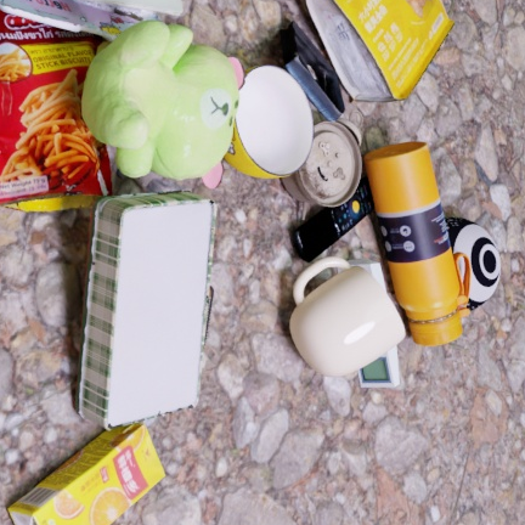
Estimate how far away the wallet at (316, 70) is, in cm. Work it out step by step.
Edges: (281, 30), (342, 115)
Real size ≈ 11.6 cm
Size in pixels = √((342 − 281)² + (115 − 30)²) = 105 px
Focal length ≈ 1120 px
Distance from the camera = focal length × real size / size in pixels = 1120 × 11.6 / 105 = 123.7 cm
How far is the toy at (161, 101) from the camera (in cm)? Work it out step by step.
Edges: (81, 96), (239, 95)
Real size ≈ 14.5 cm
Size in pixels = √((239 − 81)² + (96 − 95)²) = 158 px
Distance from the camera = focal length × real size / size in pixels = 1120 × 14.5 / 158 = 102.8 cm
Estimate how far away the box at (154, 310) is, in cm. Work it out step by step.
Edges: (157, 193), (137, 422)
Real size ≈ 20.6 cm
Size in pixels = √((157 − 137)² + (422 − 193)²) = 230 px
Distance from the camera = focal length × real size / size in pixels = 1120 × 20.6 / 230 = 100.3 cm
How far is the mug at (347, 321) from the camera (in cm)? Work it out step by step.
Edges: (337, 256), (337, 377)
Real size ≈ 12.8 cm
Size in pixels = 377 − 256 = 121 px
Distance from the camera = focal length × real size / size in pixels = 1120 × 12.8 / 121 = 118.5 cm
